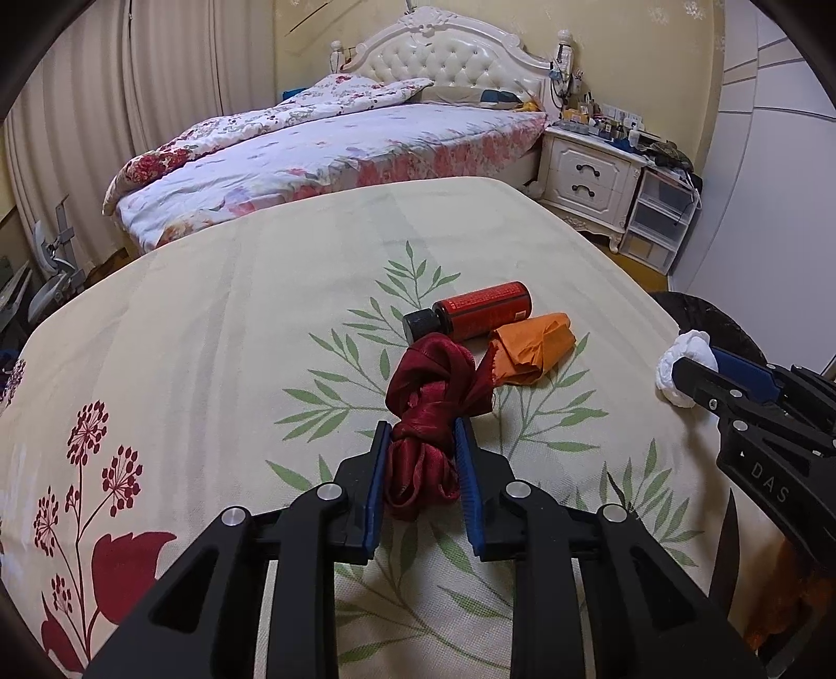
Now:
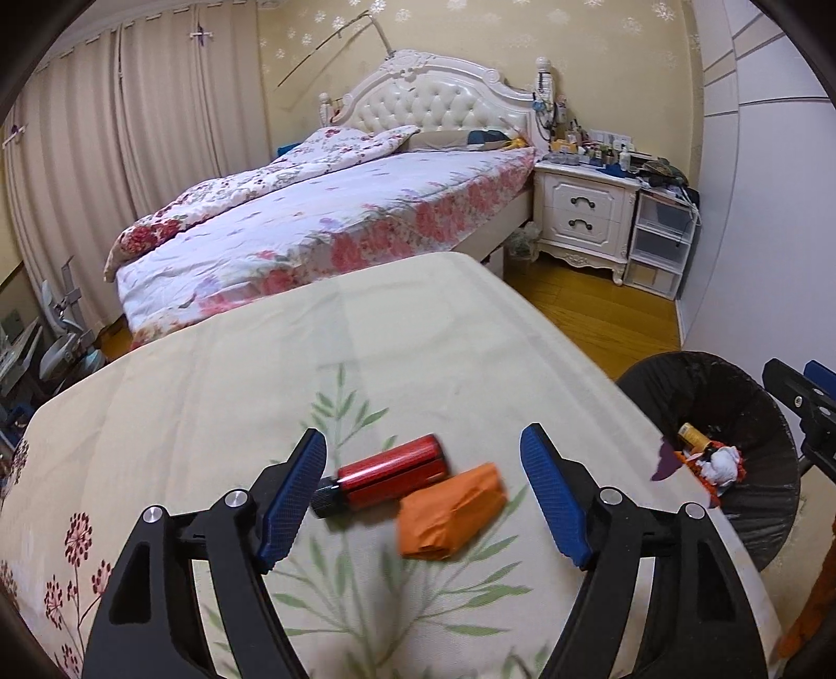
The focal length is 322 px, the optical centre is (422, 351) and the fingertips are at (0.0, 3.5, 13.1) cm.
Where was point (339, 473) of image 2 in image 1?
[438, 305]
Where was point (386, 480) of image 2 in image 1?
[484, 308]
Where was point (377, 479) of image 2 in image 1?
[477, 306]
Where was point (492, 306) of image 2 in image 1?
[534, 216]
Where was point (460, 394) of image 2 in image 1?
[521, 268]
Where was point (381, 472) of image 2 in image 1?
[480, 301]
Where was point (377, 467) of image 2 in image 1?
[475, 298]
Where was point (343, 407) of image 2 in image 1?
[418, 271]
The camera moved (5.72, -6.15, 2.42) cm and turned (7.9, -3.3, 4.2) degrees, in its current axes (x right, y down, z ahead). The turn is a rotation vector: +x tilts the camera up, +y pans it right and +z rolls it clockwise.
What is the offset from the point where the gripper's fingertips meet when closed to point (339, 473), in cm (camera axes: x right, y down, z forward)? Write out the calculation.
Match in image 1: (438, 305)
Lens distortion: too large to triangulate
Depth ≈ 14.3 cm
Right of the camera ≈ -4.0 cm
Down from the camera ≈ 5.9 cm
Offset = (right, down, depth) − fingertips = (-4.0, 5.9, 14.3) − (0.0, 3.5, 13.1) = (-4.0, 2.4, 1.2) cm
Between the fingers? no
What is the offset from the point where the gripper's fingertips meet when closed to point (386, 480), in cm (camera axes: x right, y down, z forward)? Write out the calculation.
Match in image 1: (484, 308)
Lens distortion: small
Corrected for the turn = (484, 308) rotated by (-7.9, 3.3, -4.2) degrees = (501, 347)
Disparity in y = 347 − 480 = -133 px
Pixels from centre = 347 − 351 = -4 px
Depth = (focal length × move down − pixels from centre × move ahead) / disparity = (322 × (-6.15) − (-4) × 2.42) / (-133) = (-1980.3 − (-9.68)) / (-133) = -1970.62 / (-133) = 14.8 cm
Right of the camera ≈ -1.8 cm
Down from the camera ≈ 6.3 cm
Offset = (right, down, depth) − fingertips = (-1.8, 6.3, 14.8) − (0.0, 3.5, 13.1) = (-1.8, 2.8, 1.7) cm
Between the fingers? no
